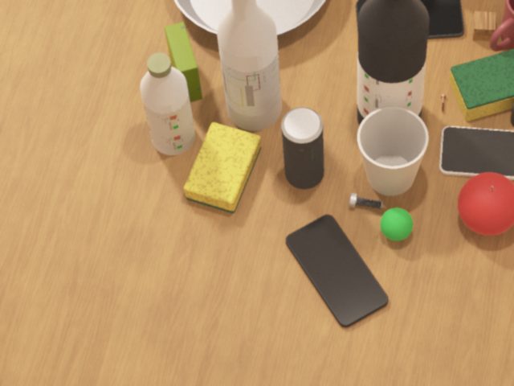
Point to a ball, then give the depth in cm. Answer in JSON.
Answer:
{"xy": [396, 223], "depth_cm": 201.7}

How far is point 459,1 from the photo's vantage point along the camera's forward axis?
2211 millimetres

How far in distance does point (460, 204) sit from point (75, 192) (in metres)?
0.516

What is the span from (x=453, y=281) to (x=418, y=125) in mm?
207

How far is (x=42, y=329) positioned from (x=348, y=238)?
414 mm

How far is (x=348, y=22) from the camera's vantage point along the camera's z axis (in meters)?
2.213

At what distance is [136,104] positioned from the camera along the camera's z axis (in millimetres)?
2168

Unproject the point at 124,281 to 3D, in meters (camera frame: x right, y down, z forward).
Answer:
(-0.174, 0.116, 2.044)

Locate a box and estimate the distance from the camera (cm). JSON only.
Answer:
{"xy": [183, 58], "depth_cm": 210.1}

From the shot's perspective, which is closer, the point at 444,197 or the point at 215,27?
the point at 444,197

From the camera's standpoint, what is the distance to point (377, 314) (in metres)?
2.004

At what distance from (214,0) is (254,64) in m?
0.276

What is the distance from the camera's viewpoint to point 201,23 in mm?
2191

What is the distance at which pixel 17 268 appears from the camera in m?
2.060

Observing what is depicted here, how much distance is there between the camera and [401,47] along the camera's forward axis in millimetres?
1912

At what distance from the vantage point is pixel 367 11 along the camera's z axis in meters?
1.916

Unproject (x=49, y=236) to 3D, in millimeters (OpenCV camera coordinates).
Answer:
(-276, 57, 2080)

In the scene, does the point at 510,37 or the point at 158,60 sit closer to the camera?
the point at 158,60

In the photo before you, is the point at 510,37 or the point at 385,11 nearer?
the point at 385,11
